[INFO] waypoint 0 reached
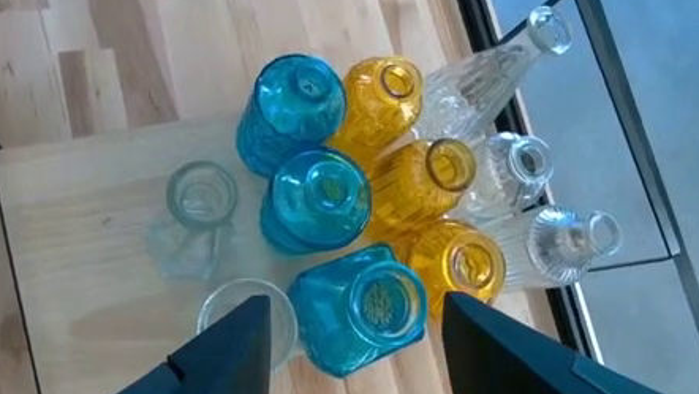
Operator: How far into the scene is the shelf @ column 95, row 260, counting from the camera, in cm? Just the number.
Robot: 34
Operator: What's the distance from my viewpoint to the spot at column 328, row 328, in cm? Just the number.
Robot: 28
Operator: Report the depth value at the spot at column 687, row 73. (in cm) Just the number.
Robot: 204
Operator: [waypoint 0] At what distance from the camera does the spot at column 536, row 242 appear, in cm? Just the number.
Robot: 37
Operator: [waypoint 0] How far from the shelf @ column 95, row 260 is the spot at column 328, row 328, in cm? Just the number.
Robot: 18
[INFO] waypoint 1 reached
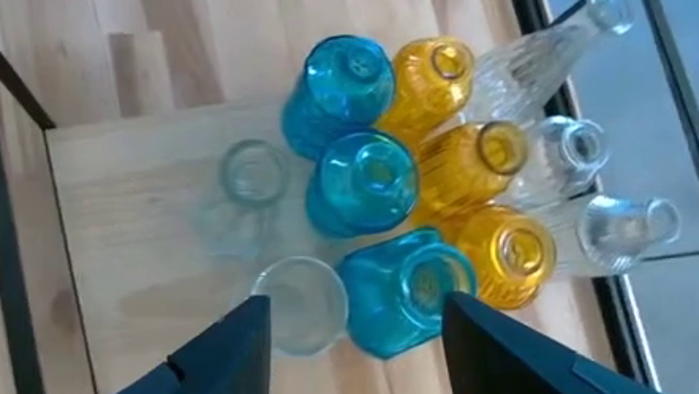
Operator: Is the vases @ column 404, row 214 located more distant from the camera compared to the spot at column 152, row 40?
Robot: No.
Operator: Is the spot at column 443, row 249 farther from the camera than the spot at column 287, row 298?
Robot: Yes.
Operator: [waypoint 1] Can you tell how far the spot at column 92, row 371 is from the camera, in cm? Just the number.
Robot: 33
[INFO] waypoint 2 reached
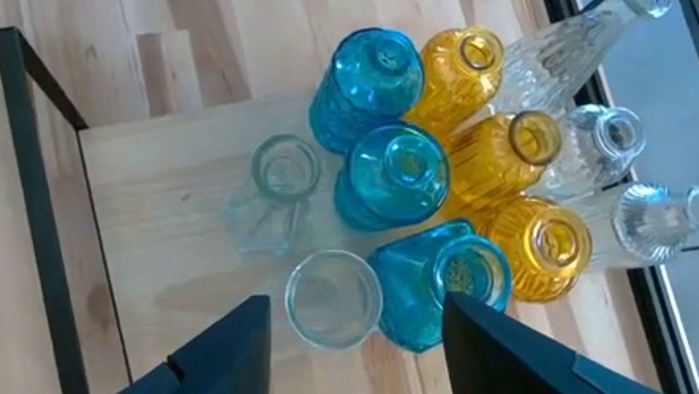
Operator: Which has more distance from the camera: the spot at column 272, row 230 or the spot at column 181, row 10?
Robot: spot at column 181, row 10
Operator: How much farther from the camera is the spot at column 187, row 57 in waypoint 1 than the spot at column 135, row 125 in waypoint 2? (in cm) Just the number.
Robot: 7
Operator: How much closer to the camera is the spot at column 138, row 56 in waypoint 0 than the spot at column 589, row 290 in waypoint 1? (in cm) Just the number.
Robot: 8
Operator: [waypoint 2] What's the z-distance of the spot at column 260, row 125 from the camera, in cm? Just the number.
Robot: 40
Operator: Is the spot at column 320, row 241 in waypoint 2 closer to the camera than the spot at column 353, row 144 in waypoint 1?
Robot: No.
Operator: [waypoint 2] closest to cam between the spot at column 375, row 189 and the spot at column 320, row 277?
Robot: spot at column 320, row 277
